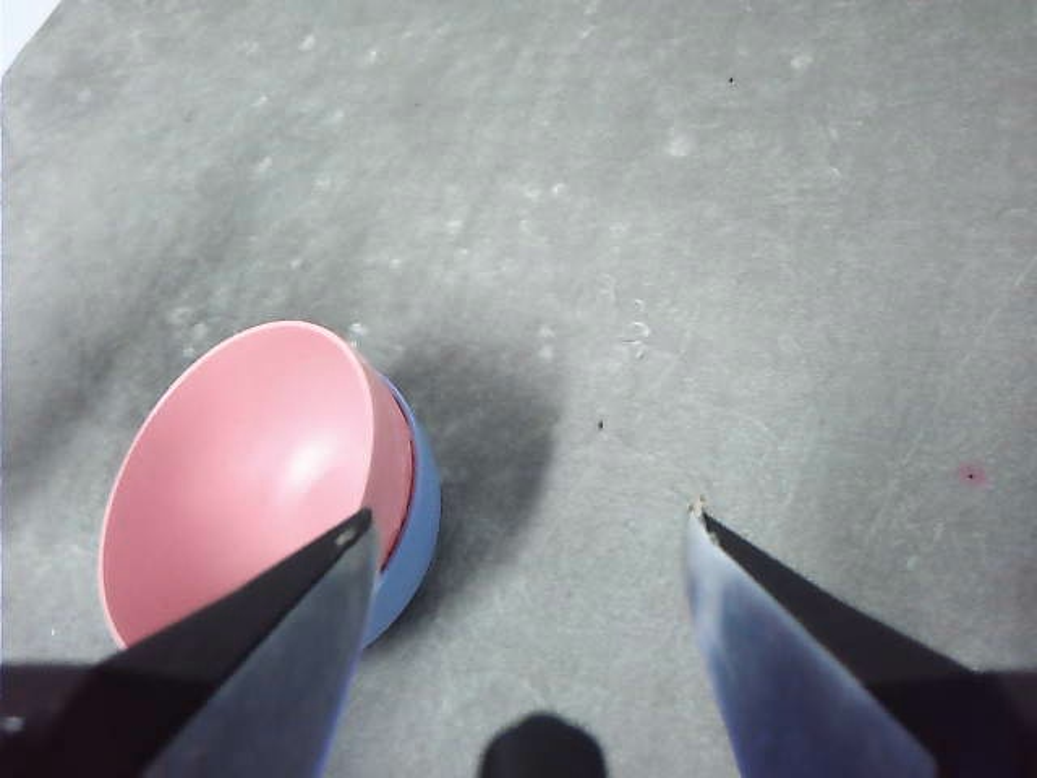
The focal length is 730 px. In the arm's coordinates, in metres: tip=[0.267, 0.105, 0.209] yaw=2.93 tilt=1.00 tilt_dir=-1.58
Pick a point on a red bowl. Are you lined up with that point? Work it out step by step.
Red bowl: at (245, 470)
Going straight down, the gripper lands at: (670, 723)
Error right in the picture ≈ -0.192 m
Error up in the picture ≈ 0.114 m
Picture right, in the arm's axes = (cos(yaw), sin(yaw)) = (cos(2.93), sin(2.93)) = (-0.978, 0.210)
Picture up, in the arm's axes = (-sin(yaw), cos(yaw)) = (-0.210, -0.978)
Move = error right × picture right + error up × picture up = -0.192 × (-0.978, 0.210) + 0.114 × (-0.210, -0.978) = (0.164, -0.152) m
New position = tip + move = (0.267, 0.105) + (0.164, -0.152) = (0.431, -0.047) m
Length of the move = √(0.164² + (-0.152)²) = 0.224 m
Lined up (within 0.02 m)? 0.224 ≥ 0.02, so no
